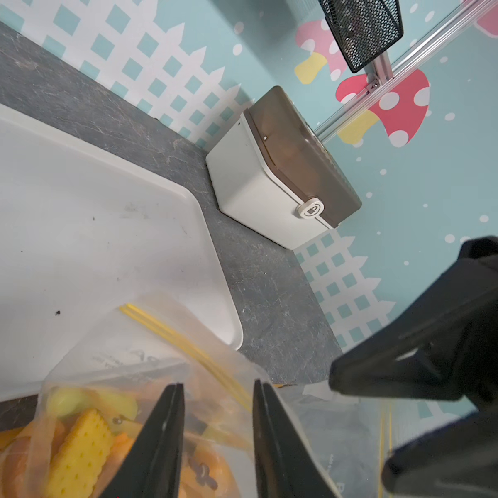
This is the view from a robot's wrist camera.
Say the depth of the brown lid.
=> 50.5 cm
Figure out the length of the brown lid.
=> 33.1 cm
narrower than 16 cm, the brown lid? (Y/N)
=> Y
